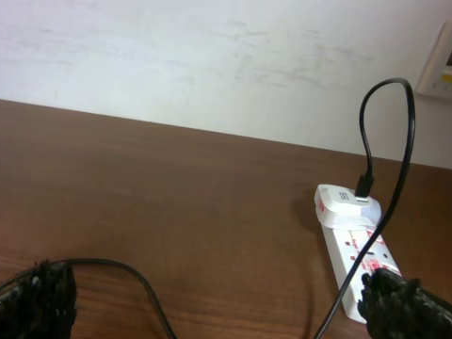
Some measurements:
[INFO] the white adapter at (349, 215) lateral position vs fingertips: Right by 14 cm
[INFO] the white adapter at (349, 215) z distance from camera: 35 cm
